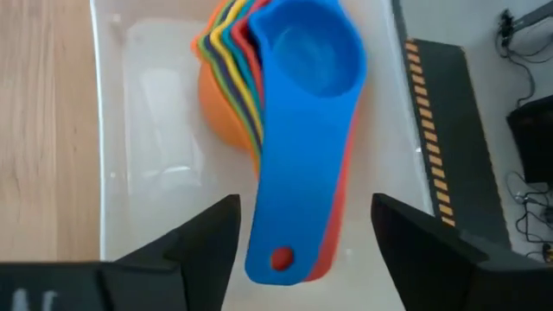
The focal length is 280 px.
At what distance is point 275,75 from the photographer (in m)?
0.106

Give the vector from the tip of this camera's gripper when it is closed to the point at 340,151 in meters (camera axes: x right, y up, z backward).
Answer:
(0.015, 0.021, -0.003)

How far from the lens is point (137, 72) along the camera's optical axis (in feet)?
0.545

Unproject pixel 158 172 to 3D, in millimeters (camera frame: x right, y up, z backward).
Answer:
(-68, -8, -160)

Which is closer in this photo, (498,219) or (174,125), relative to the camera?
(174,125)

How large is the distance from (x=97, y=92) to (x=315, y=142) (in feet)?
0.424

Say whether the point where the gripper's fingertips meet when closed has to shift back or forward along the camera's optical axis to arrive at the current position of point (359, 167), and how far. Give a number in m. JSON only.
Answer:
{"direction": "forward", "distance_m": 0.052}

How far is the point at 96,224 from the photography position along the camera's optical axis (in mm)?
145

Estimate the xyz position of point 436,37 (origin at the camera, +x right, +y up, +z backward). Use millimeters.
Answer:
(953, 720, -1655)

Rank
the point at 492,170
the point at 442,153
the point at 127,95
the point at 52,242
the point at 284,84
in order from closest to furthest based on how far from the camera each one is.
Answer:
the point at 284,84
the point at 52,242
the point at 127,95
the point at 442,153
the point at 492,170

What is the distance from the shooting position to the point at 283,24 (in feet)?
0.381

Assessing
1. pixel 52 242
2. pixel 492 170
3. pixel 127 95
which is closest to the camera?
pixel 52 242

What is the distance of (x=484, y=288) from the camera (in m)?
0.055

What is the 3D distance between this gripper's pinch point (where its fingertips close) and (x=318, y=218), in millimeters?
8

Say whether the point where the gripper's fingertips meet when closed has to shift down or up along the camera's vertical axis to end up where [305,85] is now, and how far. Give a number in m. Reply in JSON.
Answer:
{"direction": "up", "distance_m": 0.048}

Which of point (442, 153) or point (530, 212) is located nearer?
point (442, 153)

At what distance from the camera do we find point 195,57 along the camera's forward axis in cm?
18.0

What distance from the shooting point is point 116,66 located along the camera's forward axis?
6.40 inches

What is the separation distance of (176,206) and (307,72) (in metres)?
0.104

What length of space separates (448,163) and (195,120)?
5.477 ft

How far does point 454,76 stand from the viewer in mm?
1662

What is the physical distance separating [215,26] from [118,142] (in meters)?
0.087

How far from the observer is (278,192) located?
0.332ft

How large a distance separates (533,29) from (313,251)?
2823 millimetres

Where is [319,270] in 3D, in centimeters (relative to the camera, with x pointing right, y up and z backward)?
(1.6, -4.3, -10.7)

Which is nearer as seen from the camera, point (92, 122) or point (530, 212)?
point (92, 122)

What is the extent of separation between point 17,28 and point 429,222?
21.2 cm
